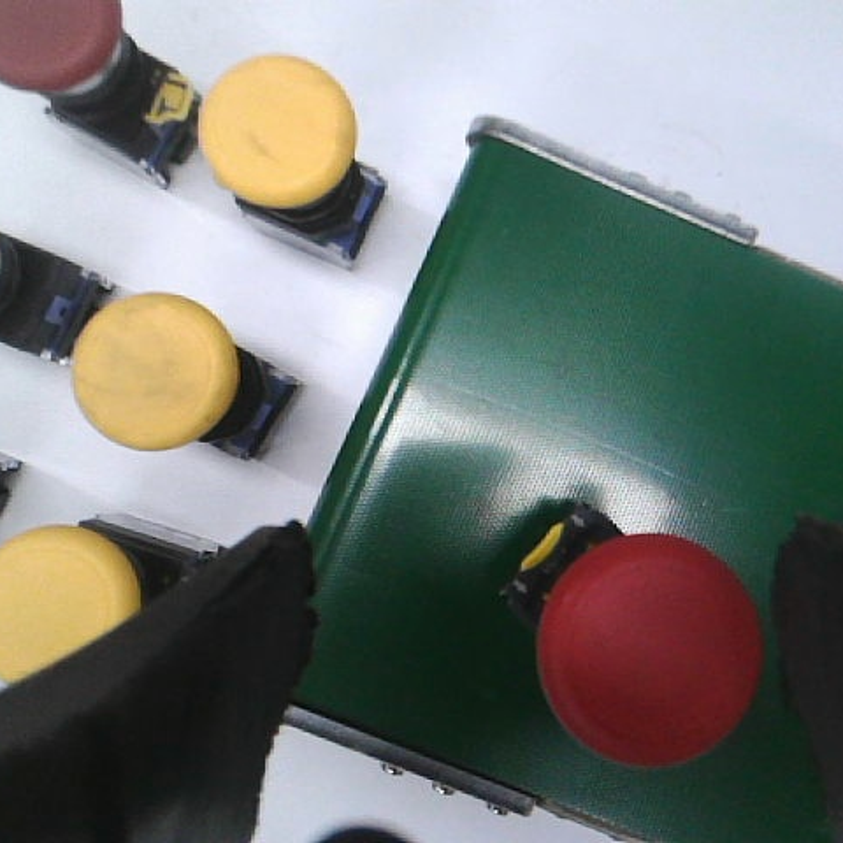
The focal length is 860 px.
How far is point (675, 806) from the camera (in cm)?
21.4
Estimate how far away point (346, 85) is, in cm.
29.5
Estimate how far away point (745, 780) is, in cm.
21.6
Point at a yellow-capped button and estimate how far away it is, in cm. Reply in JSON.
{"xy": [278, 130], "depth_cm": 21.6}
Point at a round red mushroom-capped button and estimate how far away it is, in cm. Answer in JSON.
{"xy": [648, 633], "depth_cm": 15.1}
